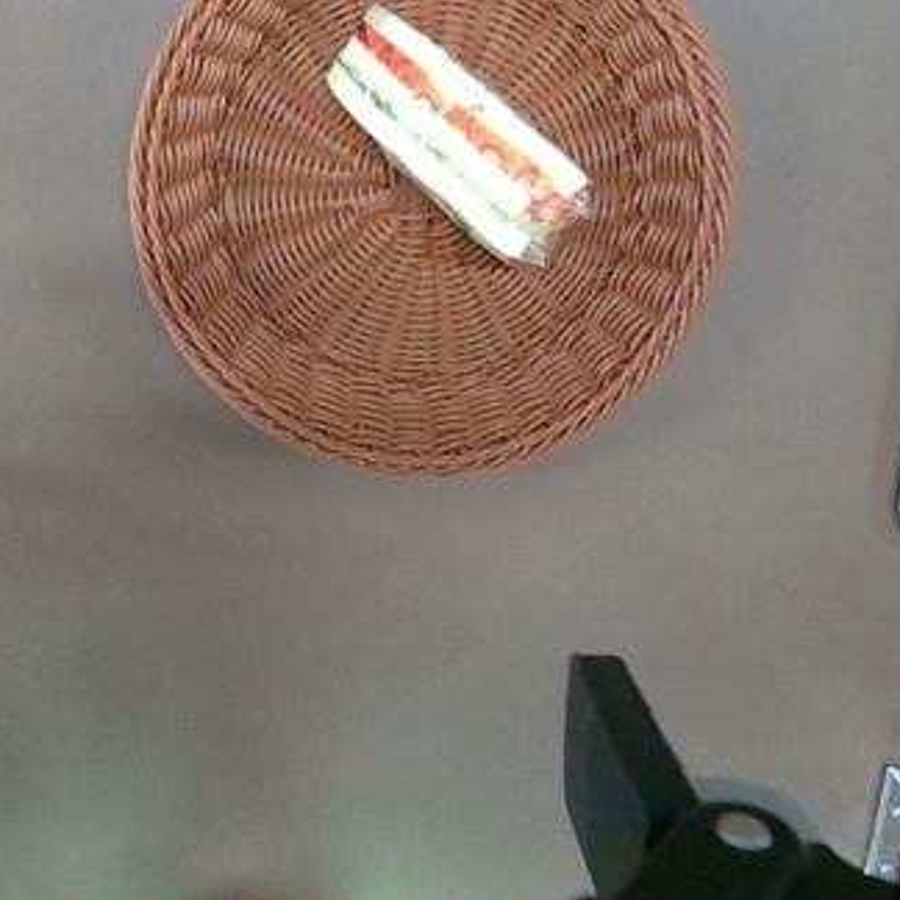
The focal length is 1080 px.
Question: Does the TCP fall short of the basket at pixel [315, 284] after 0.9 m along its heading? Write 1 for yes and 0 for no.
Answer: 0

